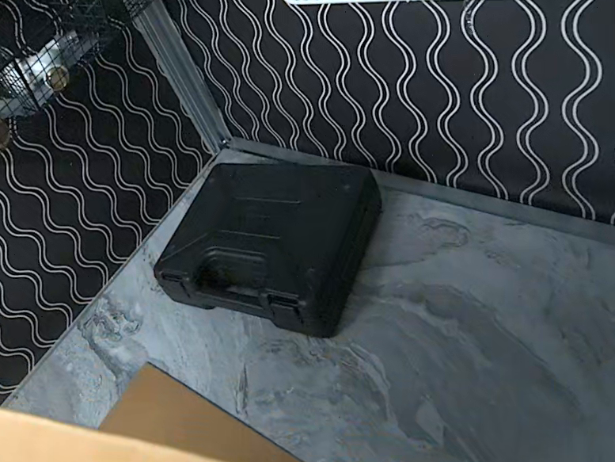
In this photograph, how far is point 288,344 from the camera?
0.596 metres

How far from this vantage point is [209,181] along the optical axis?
28.35 inches

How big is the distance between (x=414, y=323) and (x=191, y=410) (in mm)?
252

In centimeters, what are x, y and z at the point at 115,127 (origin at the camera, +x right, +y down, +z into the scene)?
(-30.1, -14.9, 77.6)

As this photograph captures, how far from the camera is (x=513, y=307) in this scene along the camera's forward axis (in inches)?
21.64

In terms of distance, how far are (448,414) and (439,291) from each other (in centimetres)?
12.2

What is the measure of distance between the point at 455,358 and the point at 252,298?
8.13 inches

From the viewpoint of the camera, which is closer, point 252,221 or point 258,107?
point 252,221

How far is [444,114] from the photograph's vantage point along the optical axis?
2.055 feet

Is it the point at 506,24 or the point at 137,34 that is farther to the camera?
the point at 137,34

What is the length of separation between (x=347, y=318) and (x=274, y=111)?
1.123ft

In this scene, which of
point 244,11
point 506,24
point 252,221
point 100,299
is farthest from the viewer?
point 100,299

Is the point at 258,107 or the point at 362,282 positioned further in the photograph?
the point at 258,107

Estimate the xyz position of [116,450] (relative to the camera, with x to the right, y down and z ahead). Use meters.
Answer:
(-0.045, 0.047, 0.118)

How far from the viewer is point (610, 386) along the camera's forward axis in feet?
1.593

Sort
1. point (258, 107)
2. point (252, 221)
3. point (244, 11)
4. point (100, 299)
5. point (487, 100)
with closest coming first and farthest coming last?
point (487, 100) < point (252, 221) < point (244, 11) < point (100, 299) < point (258, 107)

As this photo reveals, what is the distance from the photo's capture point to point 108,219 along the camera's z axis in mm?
805

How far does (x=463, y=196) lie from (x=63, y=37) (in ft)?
1.619

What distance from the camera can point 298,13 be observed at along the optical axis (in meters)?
0.639

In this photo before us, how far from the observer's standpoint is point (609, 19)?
0.468m

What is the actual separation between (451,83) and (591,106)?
12.6 cm

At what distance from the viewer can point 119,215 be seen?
818 millimetres

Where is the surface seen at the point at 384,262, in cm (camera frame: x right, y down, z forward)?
(7.8, 3.2, 62.8)
